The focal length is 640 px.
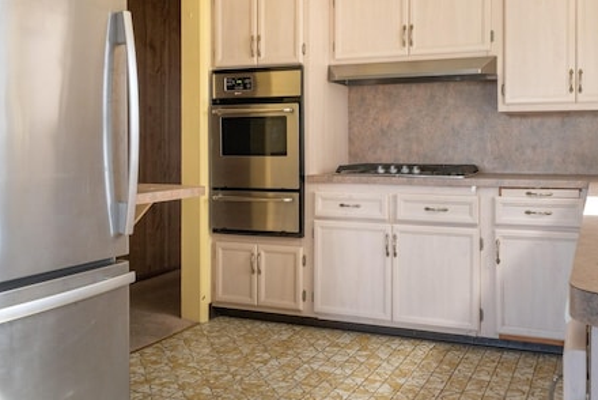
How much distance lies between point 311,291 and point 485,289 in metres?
1.03

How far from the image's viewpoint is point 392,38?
381 centimetres

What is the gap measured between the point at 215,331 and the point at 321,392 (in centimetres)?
117

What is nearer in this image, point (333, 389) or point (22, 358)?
point (22, 358)

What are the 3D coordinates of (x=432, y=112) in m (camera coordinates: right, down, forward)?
(0.86, -0.56, 4.08)

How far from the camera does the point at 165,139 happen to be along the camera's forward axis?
559cm

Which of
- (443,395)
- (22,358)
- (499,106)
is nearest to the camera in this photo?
(22,358)

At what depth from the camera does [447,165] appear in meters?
3.95

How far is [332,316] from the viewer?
3817 millimetres

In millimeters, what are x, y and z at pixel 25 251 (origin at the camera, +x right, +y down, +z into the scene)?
(-738, 137, 1767)

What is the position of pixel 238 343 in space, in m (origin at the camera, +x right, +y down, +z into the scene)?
(-0.33, 0.79, 3.57)

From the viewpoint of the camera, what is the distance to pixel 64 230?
1877 mm

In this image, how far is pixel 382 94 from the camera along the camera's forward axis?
422 cm

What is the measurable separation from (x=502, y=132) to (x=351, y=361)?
67.5 inches

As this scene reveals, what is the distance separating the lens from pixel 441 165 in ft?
13.0

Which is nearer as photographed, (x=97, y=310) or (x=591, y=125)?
(x=97, y=310)

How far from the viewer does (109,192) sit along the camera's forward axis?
2010 millimetres

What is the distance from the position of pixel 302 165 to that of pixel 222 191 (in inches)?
22.0

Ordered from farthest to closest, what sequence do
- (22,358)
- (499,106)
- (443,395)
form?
(499,106), (443,395), (22,358)

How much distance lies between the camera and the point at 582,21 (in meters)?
3.38

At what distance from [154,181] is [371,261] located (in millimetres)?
2520

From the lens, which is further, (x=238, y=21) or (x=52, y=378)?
(x=238, y=21)

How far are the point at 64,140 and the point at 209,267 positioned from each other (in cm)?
233
